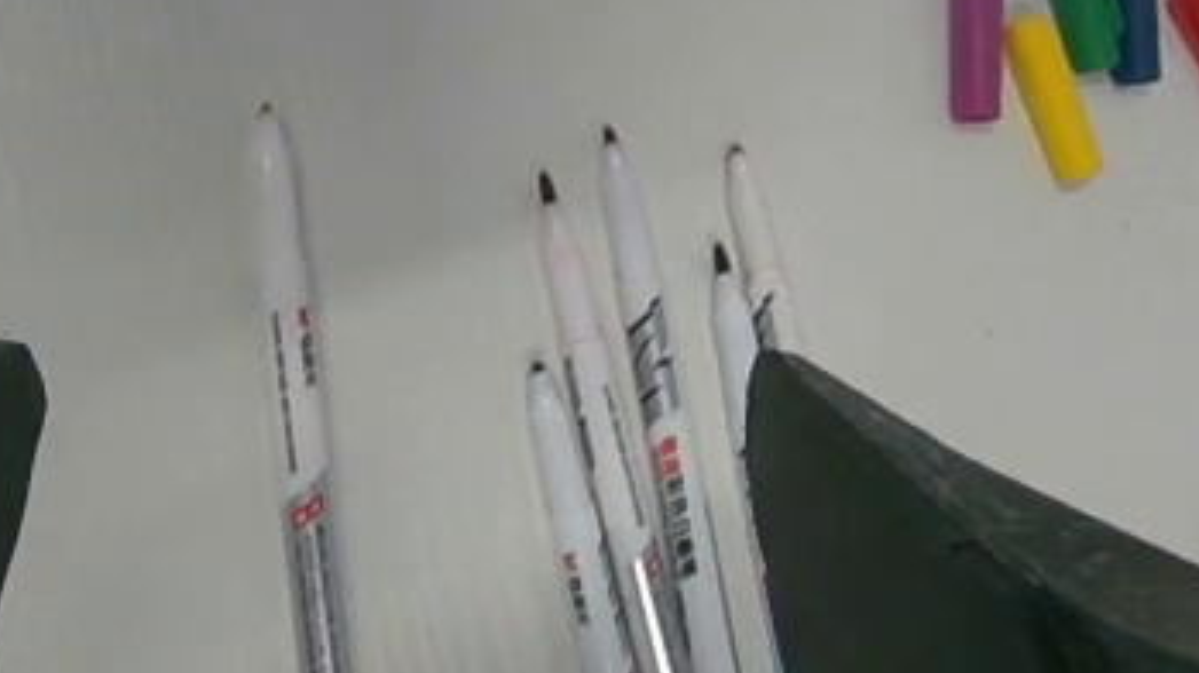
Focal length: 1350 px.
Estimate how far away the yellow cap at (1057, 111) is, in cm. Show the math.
Actual size ≈ 4.2 cm
Edges: (1023, 18), (1083, 179)
Size in the image = sqrt((1083 - 1023)^2 + (179 - 18)^2) = 172 px
Distance = focal length * actual size / size in the image = 1350 * 4.2 / 172 = 33.0 cm
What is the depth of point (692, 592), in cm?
28.2
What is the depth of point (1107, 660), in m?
0.07
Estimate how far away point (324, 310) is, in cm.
26.6
